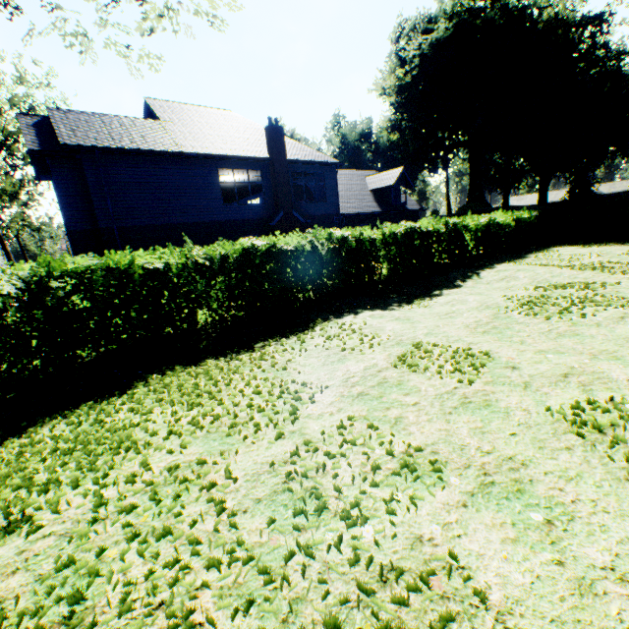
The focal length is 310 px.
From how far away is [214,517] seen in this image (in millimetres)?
2857

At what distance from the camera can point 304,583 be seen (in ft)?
7.32

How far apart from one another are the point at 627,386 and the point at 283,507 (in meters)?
4.61

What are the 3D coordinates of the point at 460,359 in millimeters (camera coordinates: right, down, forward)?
(2520, 772, 5430)

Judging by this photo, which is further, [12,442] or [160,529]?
[12,442]

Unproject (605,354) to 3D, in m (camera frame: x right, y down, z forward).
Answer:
(4.94, 0.67, 5.33)

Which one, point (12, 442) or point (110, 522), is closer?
point (110, 522)

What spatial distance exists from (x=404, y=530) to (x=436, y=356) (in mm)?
3404

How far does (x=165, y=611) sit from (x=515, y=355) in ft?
18.5

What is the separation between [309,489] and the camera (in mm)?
2955

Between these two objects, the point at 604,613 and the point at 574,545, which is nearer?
the point at 604,613

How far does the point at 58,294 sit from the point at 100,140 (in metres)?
11.7

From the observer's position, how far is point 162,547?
8.61 ft

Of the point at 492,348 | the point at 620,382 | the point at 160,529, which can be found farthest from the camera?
the point at 492,348

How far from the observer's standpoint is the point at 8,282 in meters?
5.95

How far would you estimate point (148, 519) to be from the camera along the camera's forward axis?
2922 mm

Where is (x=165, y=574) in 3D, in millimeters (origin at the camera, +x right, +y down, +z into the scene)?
(-1139, 1989, 2406)

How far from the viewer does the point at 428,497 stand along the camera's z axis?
110 inches

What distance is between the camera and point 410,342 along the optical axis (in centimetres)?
645

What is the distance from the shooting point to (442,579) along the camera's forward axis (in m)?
2.16

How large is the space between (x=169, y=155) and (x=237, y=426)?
53.0ft

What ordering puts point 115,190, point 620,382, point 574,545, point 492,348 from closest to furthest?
1. point 574,545
2. point 620,382
3. point 492,348
4. point 115,190

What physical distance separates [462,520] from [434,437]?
1045 mm
